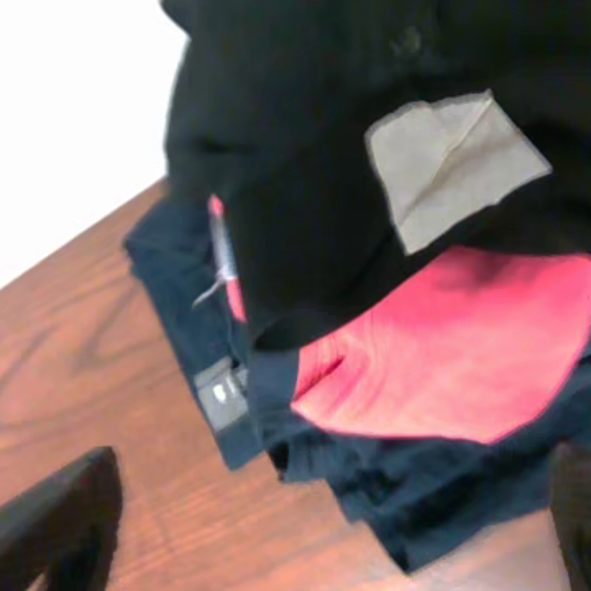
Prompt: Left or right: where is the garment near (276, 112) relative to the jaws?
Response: Left.

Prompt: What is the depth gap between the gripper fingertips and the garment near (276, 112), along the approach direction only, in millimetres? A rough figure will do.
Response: 172 mm.

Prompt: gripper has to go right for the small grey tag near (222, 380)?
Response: No.

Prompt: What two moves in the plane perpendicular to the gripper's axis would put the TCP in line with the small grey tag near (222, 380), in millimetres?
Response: Left 70 mm, down 118 mm.

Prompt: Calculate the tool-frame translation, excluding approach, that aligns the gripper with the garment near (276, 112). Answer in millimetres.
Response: Left 25 mm, up 46 mm.

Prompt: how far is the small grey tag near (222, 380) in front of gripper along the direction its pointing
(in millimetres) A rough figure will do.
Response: 211 mm.

